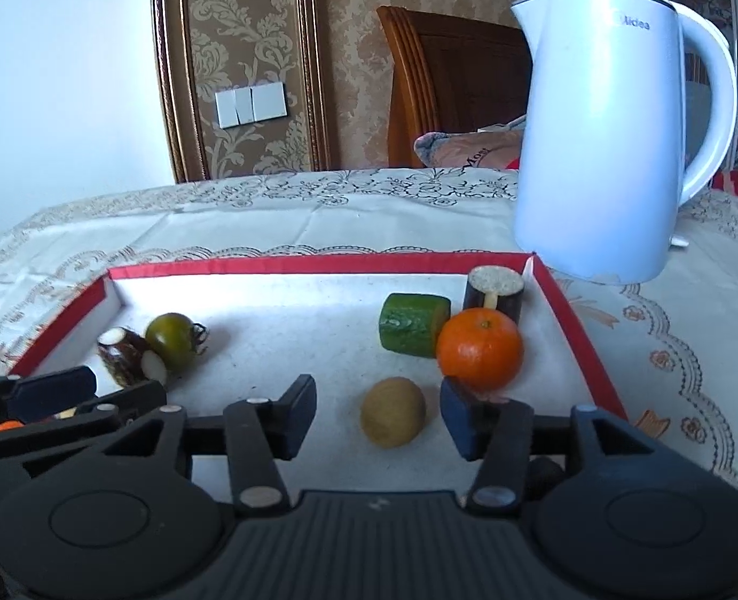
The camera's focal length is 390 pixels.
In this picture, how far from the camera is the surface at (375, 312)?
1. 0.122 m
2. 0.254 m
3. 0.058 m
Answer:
2.
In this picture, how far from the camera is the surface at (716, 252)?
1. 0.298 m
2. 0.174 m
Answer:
1.
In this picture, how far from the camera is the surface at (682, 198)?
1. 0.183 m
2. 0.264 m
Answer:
2.
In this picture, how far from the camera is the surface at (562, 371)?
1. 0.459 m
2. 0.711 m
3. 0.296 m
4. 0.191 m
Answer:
4.
